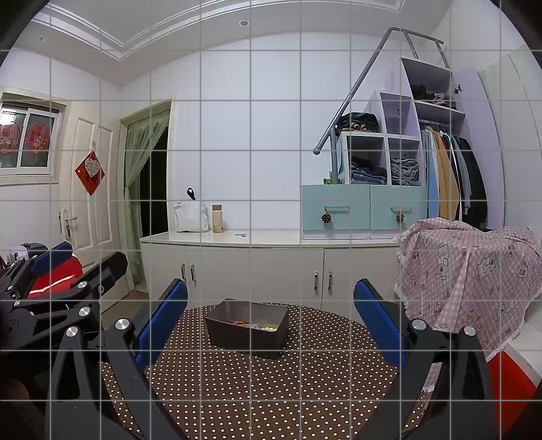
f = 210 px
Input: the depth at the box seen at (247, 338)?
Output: 0.32 m
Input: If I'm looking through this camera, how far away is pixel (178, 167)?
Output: 1.57 m
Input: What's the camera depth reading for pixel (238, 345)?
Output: 0.33 m
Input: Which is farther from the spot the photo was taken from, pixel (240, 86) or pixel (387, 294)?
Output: Pixel (240, 86)
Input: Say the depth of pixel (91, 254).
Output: 1.37 m
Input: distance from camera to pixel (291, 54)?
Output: 1.32 m
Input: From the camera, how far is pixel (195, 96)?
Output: 1.50 m
